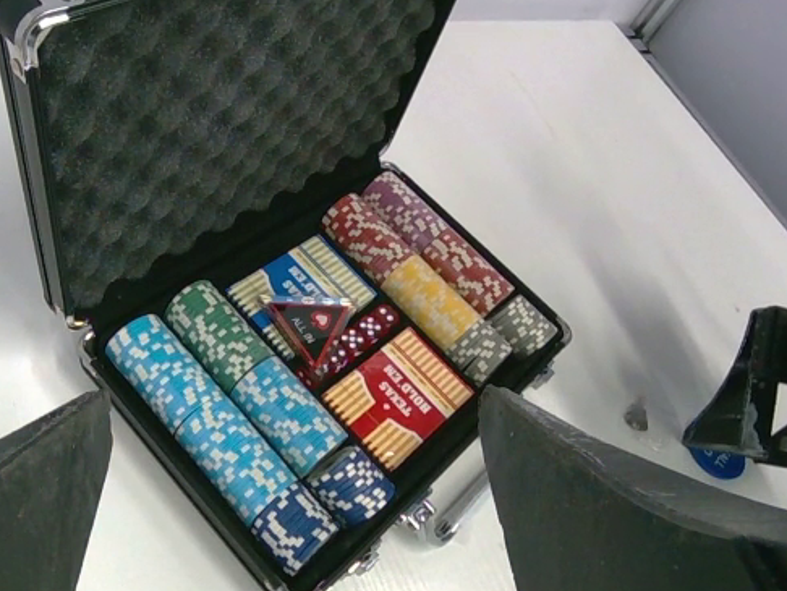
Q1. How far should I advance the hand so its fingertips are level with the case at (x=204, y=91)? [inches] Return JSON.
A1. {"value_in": 8.5}

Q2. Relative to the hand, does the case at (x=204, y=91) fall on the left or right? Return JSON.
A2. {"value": "left"}

